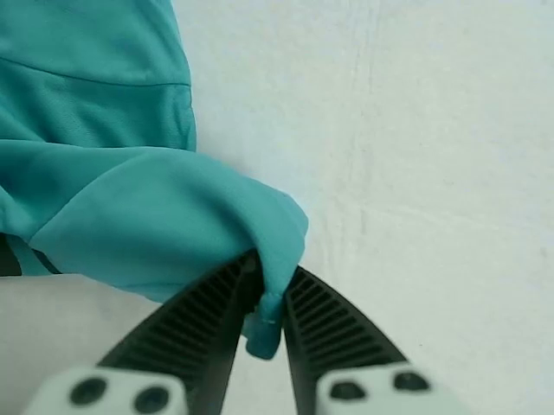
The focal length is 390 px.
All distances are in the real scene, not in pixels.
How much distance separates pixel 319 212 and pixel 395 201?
0.151 ft

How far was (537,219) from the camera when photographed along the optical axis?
241 millimetres

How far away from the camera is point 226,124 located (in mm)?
227

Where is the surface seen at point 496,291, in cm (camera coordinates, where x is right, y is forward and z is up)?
(13.0, 24.2, -5.2)

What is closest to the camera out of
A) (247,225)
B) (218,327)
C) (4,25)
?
(218,327)

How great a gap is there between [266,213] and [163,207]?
0.039 meters

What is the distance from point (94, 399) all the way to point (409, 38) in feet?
0.773

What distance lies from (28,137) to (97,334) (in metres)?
0.116

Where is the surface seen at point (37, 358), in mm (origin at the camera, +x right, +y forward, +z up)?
(-145, 229, -88)

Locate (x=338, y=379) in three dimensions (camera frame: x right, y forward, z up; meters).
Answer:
(0.010, 0.073, -0.032)

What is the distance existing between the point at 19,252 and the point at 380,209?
0.203m

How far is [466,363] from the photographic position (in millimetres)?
244

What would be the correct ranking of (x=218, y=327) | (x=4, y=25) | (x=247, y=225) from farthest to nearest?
1. (x=4, y=25)
2. (x=247, y=225)
3. (x=218, y=327)

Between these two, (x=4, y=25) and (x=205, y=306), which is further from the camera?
(x=4, y=25)

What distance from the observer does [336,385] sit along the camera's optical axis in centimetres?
7.3

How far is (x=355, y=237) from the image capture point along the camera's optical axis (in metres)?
0.235

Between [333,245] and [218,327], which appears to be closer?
[218,327]

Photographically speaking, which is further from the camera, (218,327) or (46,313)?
(46,313)

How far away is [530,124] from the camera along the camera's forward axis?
23.8 cm

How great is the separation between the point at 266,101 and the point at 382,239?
108 millimetres

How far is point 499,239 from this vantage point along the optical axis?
241mm

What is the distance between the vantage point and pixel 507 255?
9.50 inches

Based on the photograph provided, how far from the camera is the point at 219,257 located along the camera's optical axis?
0.139 meters
